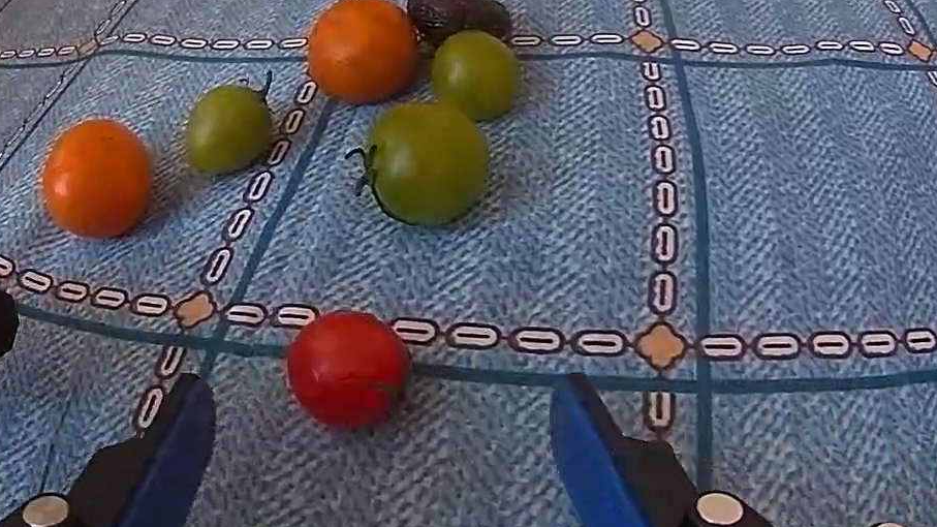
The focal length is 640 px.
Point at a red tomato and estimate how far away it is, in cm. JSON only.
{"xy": [348, 368], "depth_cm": 13.3}
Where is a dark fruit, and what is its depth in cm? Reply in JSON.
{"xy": [458, 8], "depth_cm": 21.0}
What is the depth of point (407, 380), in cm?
13.8
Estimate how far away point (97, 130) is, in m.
0.193
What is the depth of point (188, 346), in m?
0.167
